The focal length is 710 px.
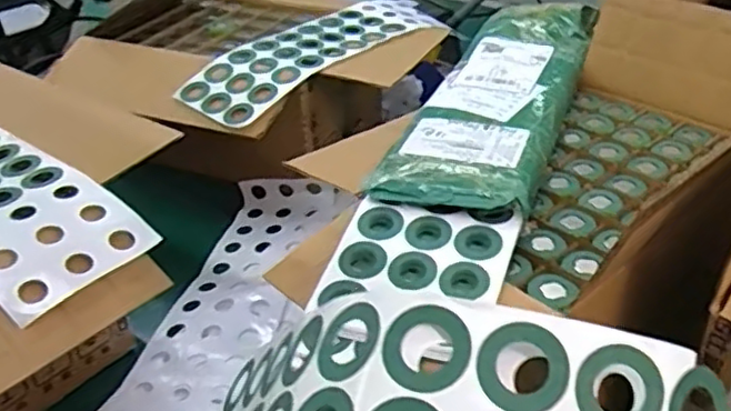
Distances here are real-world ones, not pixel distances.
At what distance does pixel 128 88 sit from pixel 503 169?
428mm

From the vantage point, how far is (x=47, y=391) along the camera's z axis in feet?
1.870

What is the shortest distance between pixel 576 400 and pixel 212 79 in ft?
1.948

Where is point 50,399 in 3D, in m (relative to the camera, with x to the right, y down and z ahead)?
(-0.251, 0.155, 0.576)

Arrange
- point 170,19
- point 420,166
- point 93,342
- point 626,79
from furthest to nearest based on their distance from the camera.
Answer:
point 170,19 > point 626,79 > point 93,342 > point 420,166

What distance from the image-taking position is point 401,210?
49.2 cm

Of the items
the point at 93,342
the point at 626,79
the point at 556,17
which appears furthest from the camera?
the point at 556,17

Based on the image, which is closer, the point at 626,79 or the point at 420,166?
the point at 420,166

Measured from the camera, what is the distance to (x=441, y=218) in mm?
483

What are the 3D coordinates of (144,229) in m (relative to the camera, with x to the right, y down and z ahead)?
(-0.160, 0.018, 0.525)

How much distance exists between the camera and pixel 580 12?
2.456 feet

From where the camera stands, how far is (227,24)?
0.878m

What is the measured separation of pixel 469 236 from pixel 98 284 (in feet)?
0.841

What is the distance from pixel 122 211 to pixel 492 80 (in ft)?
1.089

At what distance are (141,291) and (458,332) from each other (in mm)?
331

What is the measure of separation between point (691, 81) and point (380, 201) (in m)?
0.326

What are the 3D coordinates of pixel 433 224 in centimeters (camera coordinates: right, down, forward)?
(4.7, 1.3, 48.1)

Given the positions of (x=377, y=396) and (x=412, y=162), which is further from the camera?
(x=412, y=162)

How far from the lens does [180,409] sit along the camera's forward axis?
0.558 m

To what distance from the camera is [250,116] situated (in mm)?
703

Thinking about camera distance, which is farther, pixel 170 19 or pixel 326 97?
pixel 170 19

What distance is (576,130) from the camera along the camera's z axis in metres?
0.629

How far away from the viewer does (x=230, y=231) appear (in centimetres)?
77.5
